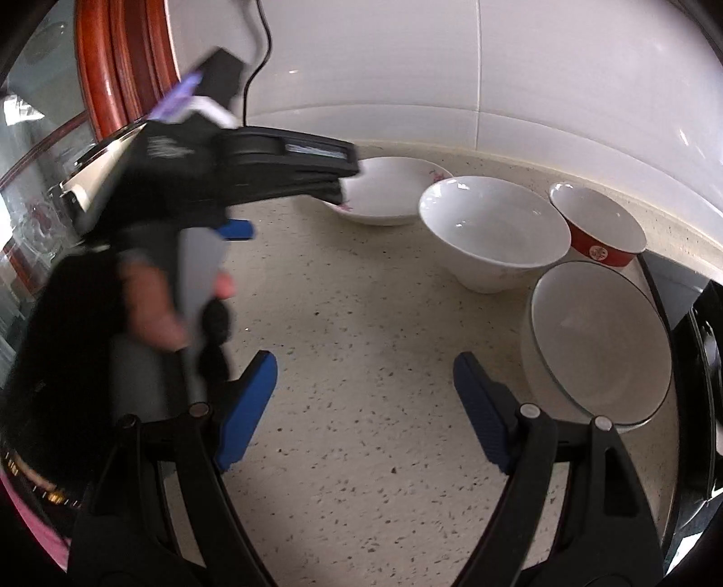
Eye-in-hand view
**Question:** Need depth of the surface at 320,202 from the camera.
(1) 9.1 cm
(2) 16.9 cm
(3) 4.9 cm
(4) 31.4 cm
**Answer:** (4)

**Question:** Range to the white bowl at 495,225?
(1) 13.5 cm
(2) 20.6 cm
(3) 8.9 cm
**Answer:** (2)

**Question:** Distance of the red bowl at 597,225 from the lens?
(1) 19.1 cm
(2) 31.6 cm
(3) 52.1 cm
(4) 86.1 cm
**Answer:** (1)

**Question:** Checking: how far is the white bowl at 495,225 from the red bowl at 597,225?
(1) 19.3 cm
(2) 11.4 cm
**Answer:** (2)

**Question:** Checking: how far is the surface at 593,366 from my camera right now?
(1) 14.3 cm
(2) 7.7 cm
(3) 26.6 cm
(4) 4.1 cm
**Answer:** (1)

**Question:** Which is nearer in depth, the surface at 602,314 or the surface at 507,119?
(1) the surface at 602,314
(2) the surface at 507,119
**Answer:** (1)

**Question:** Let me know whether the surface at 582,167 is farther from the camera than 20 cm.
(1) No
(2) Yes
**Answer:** (2)

